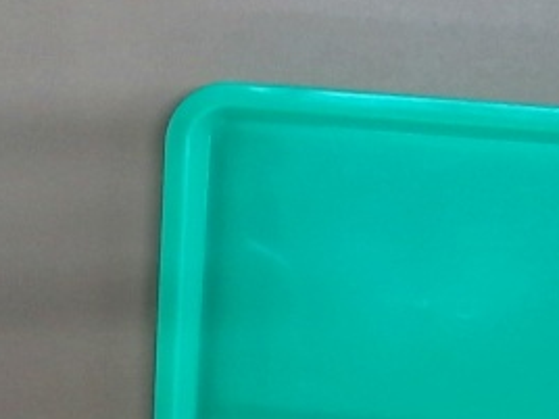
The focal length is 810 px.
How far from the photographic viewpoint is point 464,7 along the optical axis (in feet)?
1.599

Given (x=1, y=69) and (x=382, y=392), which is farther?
(x=382, y=392)

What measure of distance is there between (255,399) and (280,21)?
0.802 feet

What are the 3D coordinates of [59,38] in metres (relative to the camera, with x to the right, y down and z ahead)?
(-0.134, -0.103, 0.493)

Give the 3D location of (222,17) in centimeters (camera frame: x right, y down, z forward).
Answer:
(-3.5, -11.4, 49.0)

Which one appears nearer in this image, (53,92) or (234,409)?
(53,92)

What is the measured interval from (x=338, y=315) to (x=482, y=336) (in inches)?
3.74

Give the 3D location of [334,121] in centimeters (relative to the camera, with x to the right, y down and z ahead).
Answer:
(3.3, -5.2, 49.2)

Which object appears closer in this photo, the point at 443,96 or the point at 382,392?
the point at 443,96

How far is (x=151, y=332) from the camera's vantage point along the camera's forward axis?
527 millimetres

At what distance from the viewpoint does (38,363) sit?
1.748 ft

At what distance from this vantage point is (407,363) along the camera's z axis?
530 millimetres

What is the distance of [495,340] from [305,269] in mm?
133

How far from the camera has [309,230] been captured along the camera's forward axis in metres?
0.514

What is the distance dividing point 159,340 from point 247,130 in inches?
5.65

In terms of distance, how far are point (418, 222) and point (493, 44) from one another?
0.380 ft

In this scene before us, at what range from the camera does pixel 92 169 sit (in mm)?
508

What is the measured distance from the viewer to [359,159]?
505 mm

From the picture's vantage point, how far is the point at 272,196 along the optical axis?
510 mm

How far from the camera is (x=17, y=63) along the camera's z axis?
1.628ft

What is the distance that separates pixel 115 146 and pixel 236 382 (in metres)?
0.174
